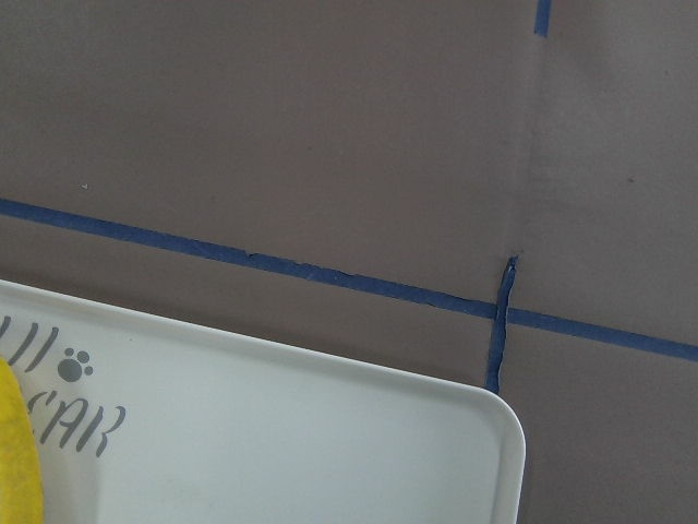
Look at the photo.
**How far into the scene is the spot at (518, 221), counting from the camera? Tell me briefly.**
The z-distance from the camera to the spot at (518, 221) is 13.4 inches.

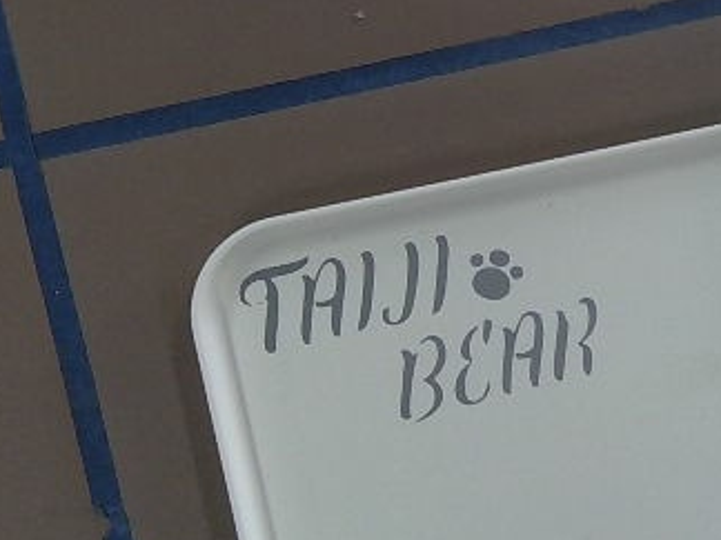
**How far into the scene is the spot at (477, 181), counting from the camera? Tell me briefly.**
The z-distance from the camera to the spot at (477, 181) is 15.0 inches.

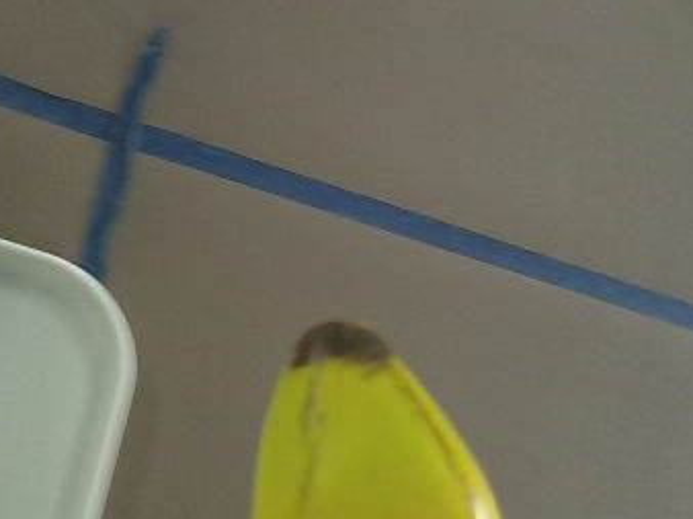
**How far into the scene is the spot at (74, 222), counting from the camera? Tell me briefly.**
The z-distance from the camera to the spot at (74, 222) is 12.2 inches.

